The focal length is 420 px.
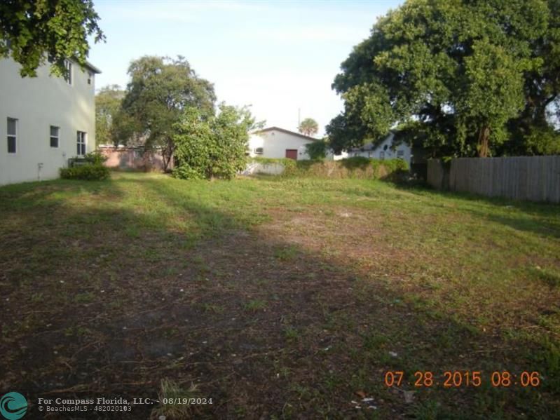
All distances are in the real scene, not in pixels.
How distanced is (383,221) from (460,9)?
11722mm

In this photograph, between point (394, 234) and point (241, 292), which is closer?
point (241, 292)

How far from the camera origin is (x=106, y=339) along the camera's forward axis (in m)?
3.29

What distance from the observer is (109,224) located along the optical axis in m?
7.62

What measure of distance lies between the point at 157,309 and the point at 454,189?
17.6 meters

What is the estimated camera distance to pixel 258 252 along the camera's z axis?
6140mm

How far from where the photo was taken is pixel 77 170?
16.3 m

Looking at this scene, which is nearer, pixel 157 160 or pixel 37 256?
pixel 37 256

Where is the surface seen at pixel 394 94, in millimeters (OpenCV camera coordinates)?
(4874, -4904, 17911)

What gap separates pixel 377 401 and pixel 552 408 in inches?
40.5

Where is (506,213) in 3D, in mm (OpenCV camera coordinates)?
(5927, 92, 11060)

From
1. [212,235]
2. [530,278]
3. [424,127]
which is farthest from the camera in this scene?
[424,127]

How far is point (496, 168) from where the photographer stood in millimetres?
15827

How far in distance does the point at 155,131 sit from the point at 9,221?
21.5m

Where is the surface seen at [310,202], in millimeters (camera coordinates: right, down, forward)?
(893, -228, 12509)

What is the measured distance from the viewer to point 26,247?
5.79 meters

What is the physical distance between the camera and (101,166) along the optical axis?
16.9 meters

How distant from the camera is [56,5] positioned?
6571 millimetres

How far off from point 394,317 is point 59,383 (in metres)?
2.70

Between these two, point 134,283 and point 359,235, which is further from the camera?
point 359,235

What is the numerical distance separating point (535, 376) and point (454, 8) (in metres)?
17.0

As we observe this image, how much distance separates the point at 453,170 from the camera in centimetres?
1921

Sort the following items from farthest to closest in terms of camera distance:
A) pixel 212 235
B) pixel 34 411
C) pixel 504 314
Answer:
pixel 212 235 → pixel 504 314 → pixel 34 411
